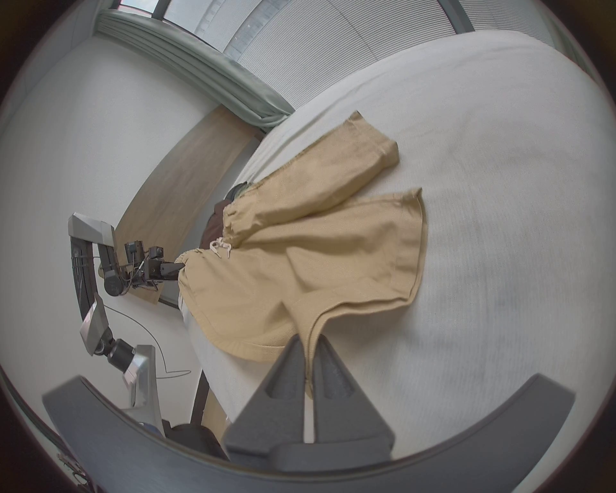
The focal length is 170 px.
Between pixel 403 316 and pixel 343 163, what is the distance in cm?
23.0

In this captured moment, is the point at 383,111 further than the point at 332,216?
Yes

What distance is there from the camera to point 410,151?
0.557ft

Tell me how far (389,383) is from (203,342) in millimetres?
405

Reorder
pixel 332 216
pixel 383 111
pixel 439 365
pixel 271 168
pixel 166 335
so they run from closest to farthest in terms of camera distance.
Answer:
pixel 439 365
pixel 332 216
pixel 383 111
pixel 271 168
pixel 166 335

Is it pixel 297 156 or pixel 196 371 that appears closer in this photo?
pixel 297 156

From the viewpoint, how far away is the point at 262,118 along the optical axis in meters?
1.05

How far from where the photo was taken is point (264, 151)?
0.87m

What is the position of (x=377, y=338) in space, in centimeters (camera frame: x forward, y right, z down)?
(11.7, 5.6, 7.3)

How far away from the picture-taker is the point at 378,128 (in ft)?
0.78

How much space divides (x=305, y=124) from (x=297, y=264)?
57.6 centimetres

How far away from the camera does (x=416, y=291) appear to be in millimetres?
112

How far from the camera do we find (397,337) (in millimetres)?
107

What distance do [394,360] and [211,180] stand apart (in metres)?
1.22

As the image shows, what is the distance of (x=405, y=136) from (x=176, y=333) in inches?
54.07

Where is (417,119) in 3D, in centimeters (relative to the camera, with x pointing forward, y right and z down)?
(18.1, 16.6, -19.1)

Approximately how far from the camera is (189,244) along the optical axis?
0.86 m

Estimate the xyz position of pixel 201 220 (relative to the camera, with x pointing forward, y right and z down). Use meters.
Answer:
(0.921, -0.661, -0.168)

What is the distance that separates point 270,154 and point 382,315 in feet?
2.57

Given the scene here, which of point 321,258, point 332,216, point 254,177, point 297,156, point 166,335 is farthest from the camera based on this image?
point 166,335

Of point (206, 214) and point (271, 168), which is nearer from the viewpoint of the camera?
point (271, 168)

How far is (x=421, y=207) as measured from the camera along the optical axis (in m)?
0.14

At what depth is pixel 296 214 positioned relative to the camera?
0.25 meters
